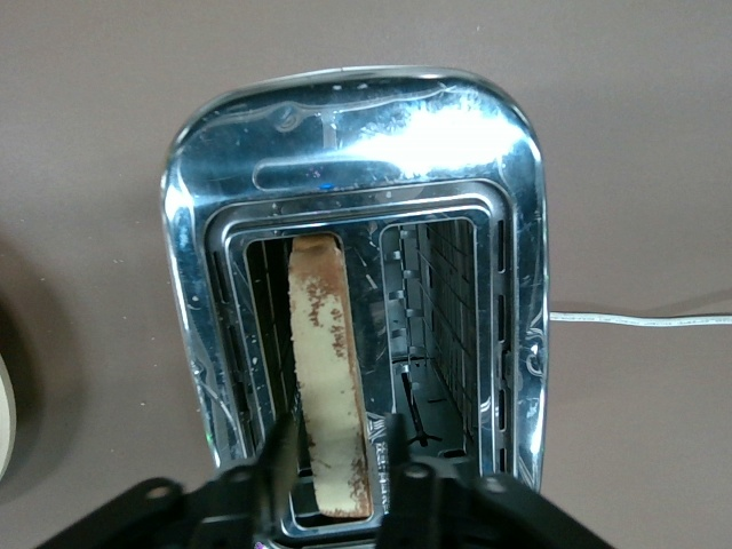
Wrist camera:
**Question:** Which one is more distant from the lens: the spot at pixel (609, 365) or the toaster at (342, 126)?
**Answer:** It would be the spot at pixel (609, 365).

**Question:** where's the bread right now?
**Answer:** It's in the left slot of the toaster.

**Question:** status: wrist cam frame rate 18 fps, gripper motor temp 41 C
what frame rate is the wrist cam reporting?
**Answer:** 18 fps

**Question:** how far away is the toast at (327, 342) from the camera in this shot
Roughly is fine.
**Answer:** Somewhere near 14 cm.

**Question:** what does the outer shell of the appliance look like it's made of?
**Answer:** shiny chrome-like metal

**Question:** I want to know how far the spot at pixel (496, 133) is from the camera. Roughly is fine.
**Answer:** 16 cm or so.

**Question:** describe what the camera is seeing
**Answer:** A view down onto a shiny two-slot toaster with a slice of bread in one slot, a white cord off to the right, and black gripper fingers at the bottom edge.

